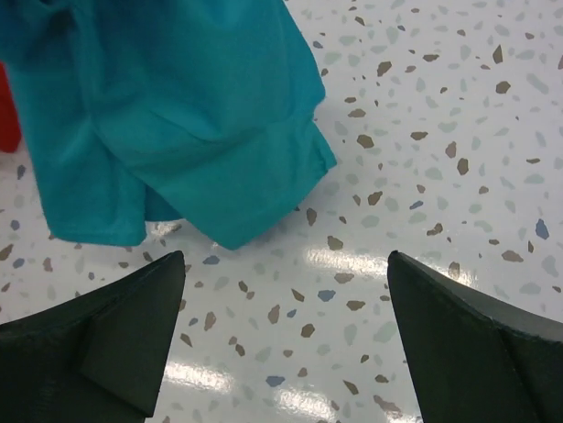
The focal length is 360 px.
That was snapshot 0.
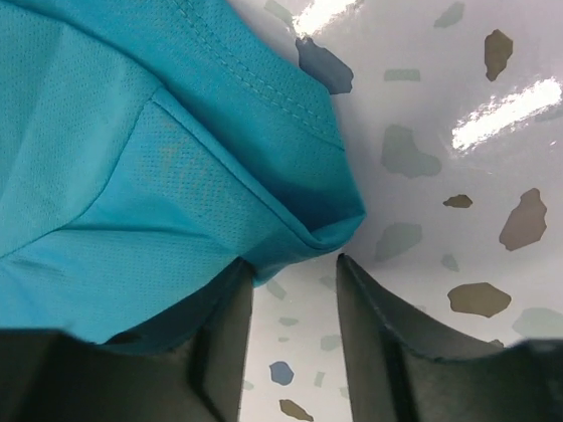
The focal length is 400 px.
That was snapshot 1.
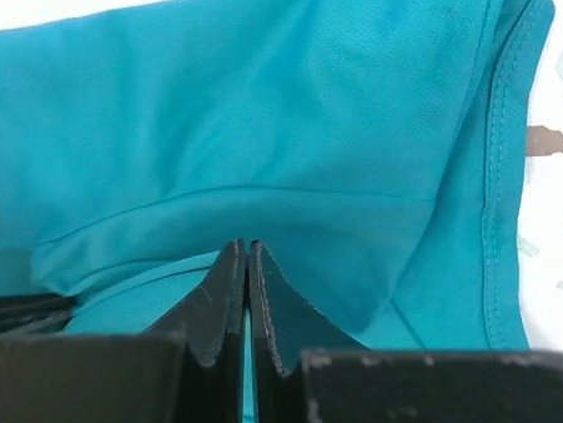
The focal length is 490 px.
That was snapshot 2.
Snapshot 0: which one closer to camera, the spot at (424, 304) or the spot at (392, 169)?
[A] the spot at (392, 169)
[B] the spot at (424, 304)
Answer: [B]
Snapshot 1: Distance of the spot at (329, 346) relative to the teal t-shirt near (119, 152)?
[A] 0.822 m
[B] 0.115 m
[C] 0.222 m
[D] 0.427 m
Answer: [B]
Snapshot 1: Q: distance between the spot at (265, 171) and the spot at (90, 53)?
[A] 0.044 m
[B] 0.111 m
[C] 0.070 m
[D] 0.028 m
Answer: [C]
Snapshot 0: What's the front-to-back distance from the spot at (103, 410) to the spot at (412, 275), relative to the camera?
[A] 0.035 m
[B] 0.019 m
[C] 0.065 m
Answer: [A]
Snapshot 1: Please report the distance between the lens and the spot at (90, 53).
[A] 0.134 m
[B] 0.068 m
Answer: [A]
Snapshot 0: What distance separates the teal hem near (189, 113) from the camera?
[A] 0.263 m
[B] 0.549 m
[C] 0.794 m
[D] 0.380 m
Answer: [A]
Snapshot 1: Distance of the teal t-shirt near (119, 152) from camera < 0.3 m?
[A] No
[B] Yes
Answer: [B]
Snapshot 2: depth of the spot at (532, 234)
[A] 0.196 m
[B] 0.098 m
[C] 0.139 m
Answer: [A]
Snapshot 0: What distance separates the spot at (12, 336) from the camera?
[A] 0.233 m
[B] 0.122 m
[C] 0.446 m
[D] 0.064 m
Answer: [D]
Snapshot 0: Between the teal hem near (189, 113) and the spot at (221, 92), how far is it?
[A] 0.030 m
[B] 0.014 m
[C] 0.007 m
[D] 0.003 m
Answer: [A]
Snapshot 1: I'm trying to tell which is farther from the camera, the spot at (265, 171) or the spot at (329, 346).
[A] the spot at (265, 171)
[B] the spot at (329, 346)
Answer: [B]
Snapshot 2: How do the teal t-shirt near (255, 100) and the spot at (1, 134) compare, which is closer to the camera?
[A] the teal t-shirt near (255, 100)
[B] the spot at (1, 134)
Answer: [A]
